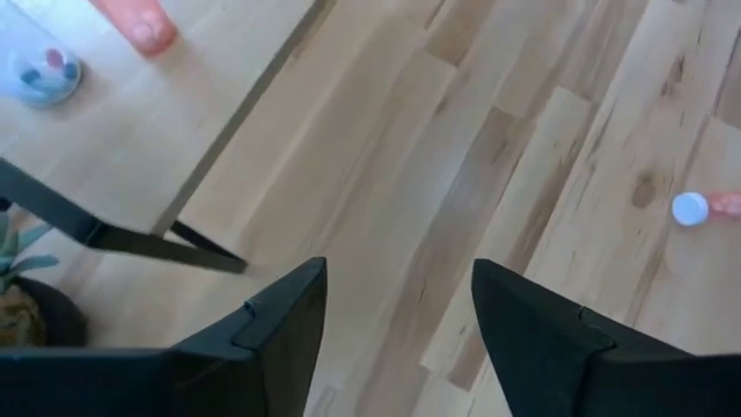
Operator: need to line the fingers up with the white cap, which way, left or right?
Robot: right
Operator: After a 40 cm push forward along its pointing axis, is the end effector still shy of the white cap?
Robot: no
